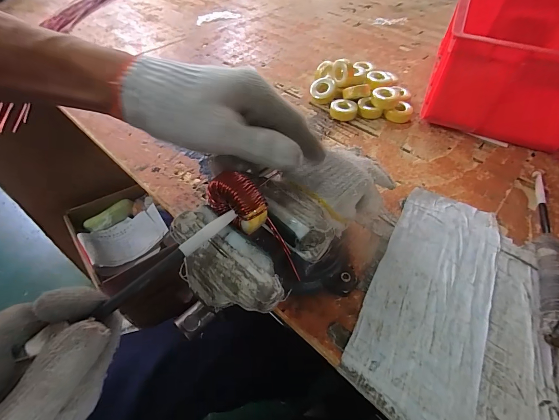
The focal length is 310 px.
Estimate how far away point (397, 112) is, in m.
0.546
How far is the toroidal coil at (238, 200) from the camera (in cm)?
23.4
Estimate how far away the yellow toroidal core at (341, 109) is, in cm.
56.5
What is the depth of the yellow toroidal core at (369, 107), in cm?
56.6
